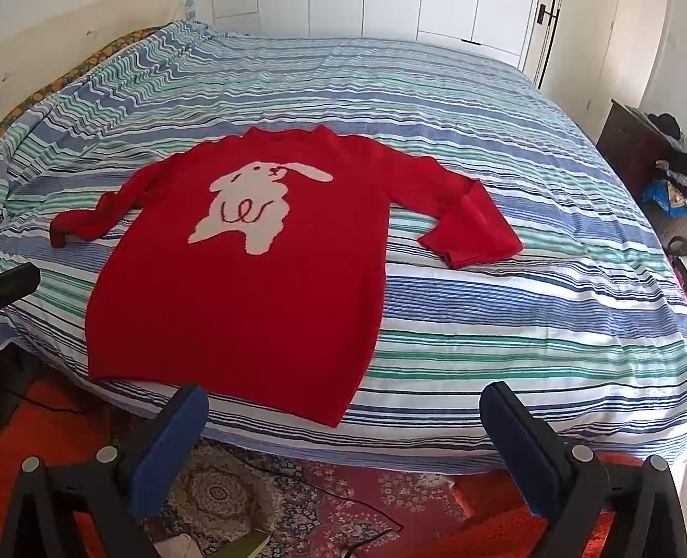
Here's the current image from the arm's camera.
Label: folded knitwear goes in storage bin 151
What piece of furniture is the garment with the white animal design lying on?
A bed
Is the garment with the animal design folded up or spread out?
It is spread out, with its sleeves out to the sides.
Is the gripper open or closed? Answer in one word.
Open
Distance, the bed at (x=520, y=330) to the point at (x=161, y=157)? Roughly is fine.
635 millimeters.
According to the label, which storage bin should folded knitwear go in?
Folded knitwear should go in storage bin 151.
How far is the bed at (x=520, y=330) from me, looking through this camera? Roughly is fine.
286 millimeters.
